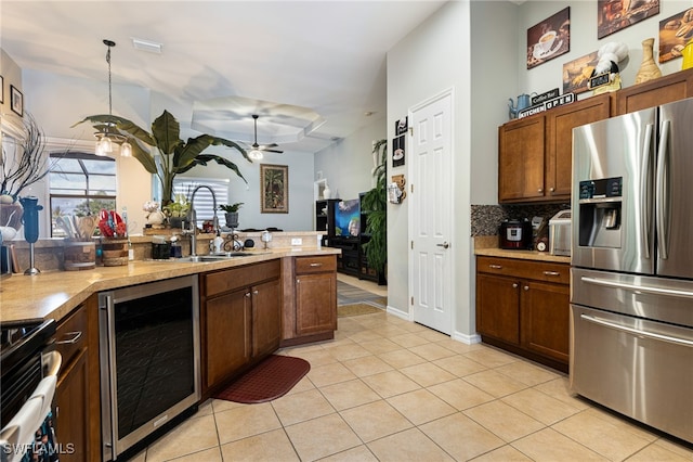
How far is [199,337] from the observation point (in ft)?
6.90

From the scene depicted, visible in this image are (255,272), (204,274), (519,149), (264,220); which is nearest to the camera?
(204,274)

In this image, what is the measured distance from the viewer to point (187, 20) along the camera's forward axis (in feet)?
11.7

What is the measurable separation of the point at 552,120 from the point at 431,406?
8.32 ft

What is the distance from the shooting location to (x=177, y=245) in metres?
2.62

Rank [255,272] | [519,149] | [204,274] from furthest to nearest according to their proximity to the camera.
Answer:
[519,149] > [255,272] > [204,274]

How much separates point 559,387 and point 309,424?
1786 millimetres

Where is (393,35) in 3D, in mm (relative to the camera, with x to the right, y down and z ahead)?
(556, -2308, 3951)

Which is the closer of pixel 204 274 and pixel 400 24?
pixel 204 274

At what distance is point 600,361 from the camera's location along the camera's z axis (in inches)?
81.6

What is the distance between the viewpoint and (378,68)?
15.7 ft

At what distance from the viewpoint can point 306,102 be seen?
19.7ft

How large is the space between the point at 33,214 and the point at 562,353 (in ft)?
11.6

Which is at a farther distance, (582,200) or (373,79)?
(373,79)

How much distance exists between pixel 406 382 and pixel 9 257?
2519 mm

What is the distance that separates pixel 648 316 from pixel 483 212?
161 cm

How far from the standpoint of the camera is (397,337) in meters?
3.48

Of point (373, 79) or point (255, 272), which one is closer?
point (255, 272)

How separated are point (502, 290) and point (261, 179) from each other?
7.47m

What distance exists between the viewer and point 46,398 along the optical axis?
749mm

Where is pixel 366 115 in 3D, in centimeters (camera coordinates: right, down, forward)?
(40, -229, 665)

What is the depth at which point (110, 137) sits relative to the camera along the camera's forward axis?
3.65m

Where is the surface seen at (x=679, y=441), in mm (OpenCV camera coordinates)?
(1773, 1122, 1782)
